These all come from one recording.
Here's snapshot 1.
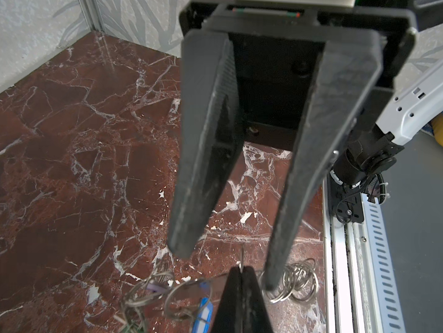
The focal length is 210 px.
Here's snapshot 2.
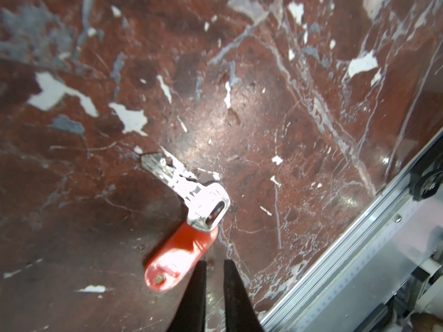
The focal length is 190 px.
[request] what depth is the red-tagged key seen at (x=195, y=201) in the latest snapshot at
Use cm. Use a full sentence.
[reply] The depth at the red-tagged key seen at (x=195, y=201) in the latest snapshot is 10 cm.
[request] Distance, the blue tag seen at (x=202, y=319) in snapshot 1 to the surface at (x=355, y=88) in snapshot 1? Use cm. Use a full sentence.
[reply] distance from the blue tag seen at (x=202, y=319) in snapshot 1 to the surface at (x=355, y=88) in snapshot 1 is roughly 32 cm
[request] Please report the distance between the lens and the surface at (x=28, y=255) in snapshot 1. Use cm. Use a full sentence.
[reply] The z-distance from the camera to the surface at (x=28, y=255) in snapshot 1 is 33 cm.
